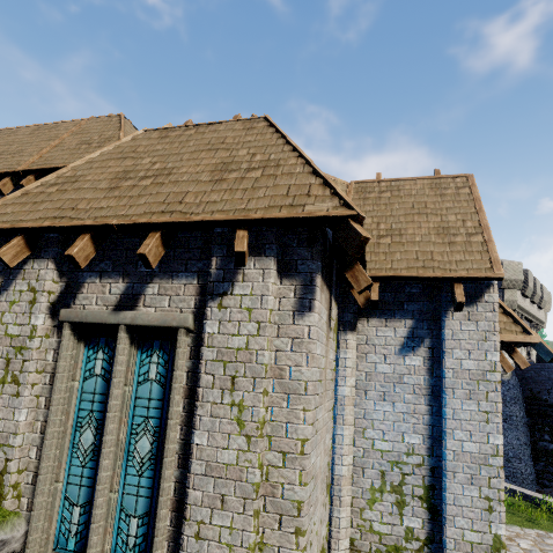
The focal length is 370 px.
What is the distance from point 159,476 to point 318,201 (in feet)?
14.7

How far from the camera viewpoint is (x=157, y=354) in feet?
18.6

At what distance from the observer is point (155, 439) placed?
17.5 feet

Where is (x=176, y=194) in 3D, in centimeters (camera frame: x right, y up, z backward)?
(-160, 129, -608)

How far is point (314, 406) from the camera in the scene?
195 inches

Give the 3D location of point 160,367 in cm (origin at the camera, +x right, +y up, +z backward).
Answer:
(-178, -140, -561)

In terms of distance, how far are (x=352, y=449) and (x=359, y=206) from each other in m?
5.69

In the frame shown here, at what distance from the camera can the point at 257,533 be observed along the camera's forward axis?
14.5 feet

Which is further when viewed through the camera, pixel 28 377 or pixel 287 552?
pixel 28 377

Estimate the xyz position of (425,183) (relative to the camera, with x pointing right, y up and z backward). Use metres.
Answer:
(3.82, 2.36, -9.66)

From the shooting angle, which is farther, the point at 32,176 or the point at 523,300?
the point at 523,300

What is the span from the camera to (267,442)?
4.76 m

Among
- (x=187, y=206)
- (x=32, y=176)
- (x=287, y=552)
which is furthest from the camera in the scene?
(x=32, y=176)

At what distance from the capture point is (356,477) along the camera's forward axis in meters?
7.03

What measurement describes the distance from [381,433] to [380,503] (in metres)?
1.31

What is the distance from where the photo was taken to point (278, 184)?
5.75 meters

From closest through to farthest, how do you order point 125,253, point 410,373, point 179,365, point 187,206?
1. point 179,365
2. point 187,206
3. point 125,253
4. point 410,373

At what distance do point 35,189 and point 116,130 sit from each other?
553 cm

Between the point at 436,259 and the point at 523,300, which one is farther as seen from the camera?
the point at 523,300

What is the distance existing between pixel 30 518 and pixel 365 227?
815cm

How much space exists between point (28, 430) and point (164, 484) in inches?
99.3

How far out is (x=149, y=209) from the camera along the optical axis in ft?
19.1

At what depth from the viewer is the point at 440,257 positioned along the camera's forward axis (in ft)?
24.6
